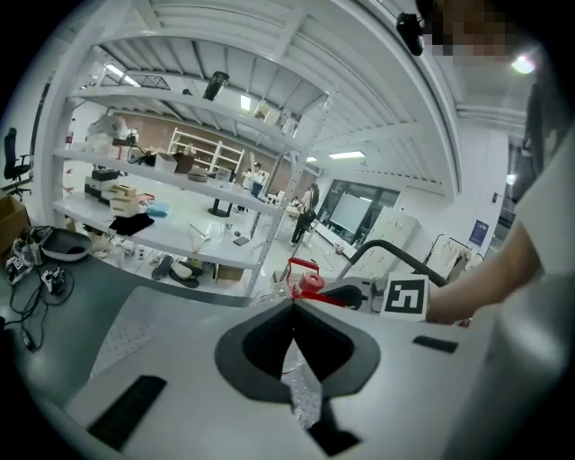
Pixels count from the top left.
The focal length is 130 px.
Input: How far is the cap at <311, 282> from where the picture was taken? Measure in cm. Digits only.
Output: 30.8
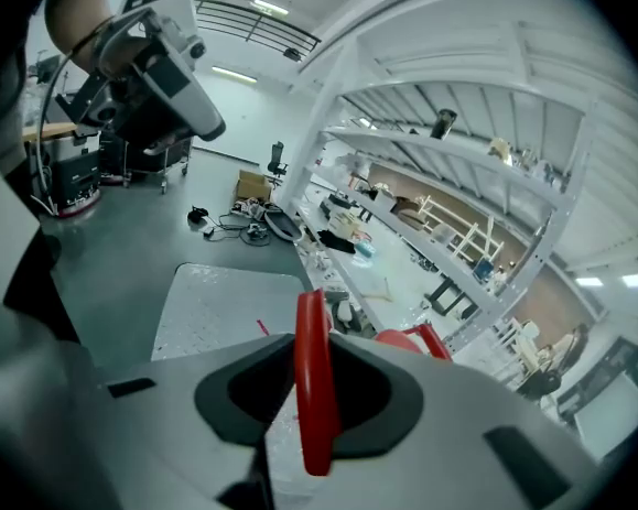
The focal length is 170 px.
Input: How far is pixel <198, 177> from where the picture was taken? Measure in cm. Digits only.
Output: 209.4
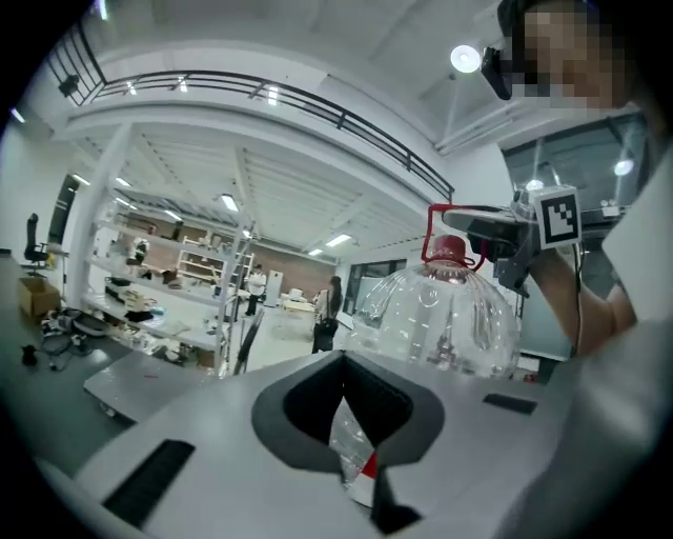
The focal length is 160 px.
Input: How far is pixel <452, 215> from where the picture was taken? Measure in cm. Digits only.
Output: 18.9
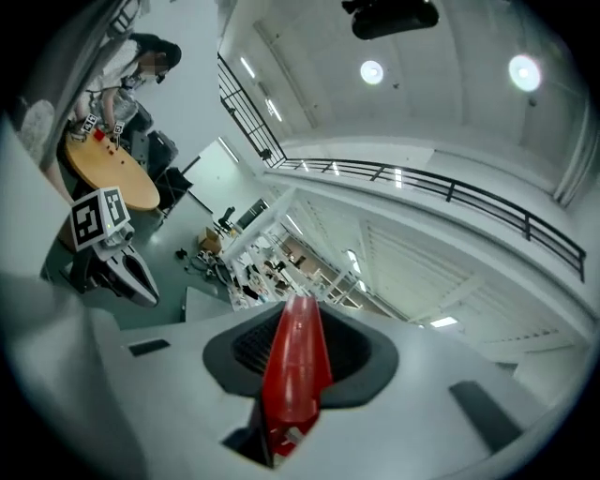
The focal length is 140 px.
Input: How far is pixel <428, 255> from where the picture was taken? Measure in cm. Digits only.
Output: 172.2
